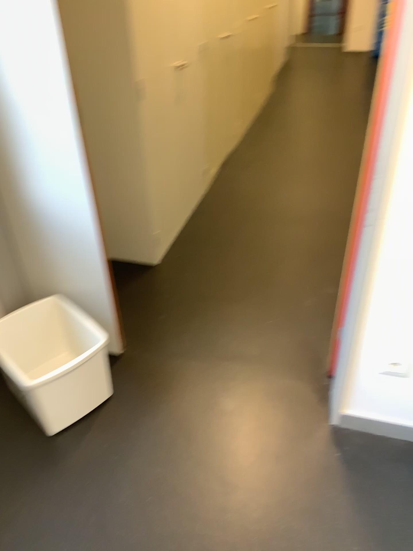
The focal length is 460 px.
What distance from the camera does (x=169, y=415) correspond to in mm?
1780

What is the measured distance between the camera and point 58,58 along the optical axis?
4.57ft

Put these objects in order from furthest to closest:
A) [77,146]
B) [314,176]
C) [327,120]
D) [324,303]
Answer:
[327,120], [314,176], [324,303], [77,146]

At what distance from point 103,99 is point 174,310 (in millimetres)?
1067

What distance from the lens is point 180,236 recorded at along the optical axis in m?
2.91

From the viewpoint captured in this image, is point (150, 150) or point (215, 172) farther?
point (215, 172)

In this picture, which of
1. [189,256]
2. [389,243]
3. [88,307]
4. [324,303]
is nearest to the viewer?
[389,243]

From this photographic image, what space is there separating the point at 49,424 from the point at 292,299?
1291 millimetres

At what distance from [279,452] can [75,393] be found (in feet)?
2.56

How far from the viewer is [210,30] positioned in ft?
10.3

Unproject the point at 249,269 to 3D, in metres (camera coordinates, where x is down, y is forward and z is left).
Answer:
(0.00, 2.57, -0.25)

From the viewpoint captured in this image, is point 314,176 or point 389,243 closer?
point 389,243

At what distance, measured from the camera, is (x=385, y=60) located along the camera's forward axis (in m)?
1.05

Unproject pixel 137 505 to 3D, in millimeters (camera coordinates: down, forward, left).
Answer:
(769, 1489, 221)

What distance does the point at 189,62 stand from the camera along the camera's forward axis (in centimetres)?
280

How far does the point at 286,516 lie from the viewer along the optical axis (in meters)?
1.45

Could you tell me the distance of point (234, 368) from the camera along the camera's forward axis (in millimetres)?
1972

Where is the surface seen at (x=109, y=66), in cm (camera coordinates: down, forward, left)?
(-91, 205, 43)

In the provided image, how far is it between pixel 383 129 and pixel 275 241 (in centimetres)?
173

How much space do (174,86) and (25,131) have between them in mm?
1297

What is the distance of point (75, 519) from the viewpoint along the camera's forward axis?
1.46 metres

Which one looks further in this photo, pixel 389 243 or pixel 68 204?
pixel 68 204

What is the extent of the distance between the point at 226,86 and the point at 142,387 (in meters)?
2.79
